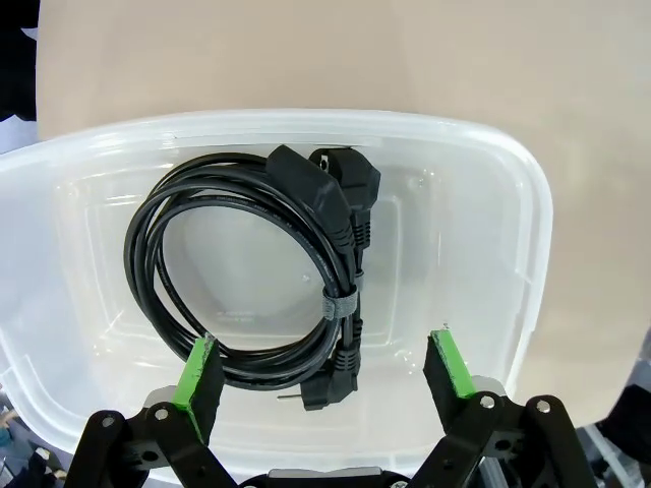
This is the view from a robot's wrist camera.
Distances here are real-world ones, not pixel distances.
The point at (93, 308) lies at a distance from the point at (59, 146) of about 0.191 m.
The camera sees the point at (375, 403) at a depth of 0.306 m.
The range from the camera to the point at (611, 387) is 0.315 m.
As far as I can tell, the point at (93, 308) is 0.277 m from the camera.
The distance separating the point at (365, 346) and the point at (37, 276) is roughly 0.266 m.
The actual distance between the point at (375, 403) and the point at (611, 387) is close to 0.291 m.
